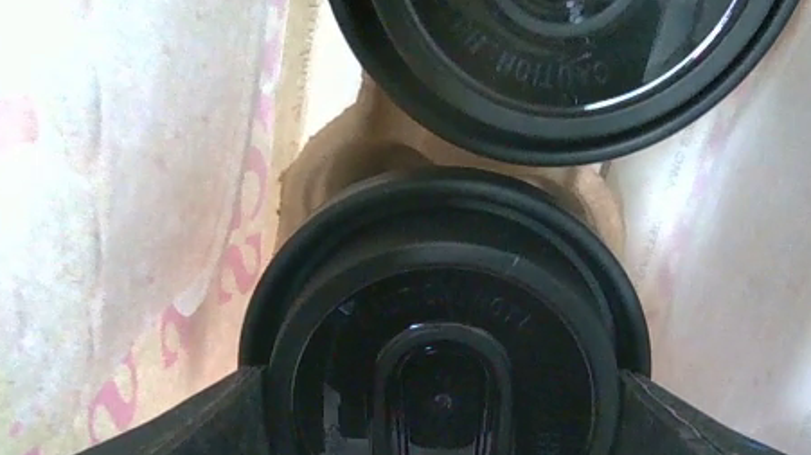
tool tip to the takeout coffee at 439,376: 0.6 cm
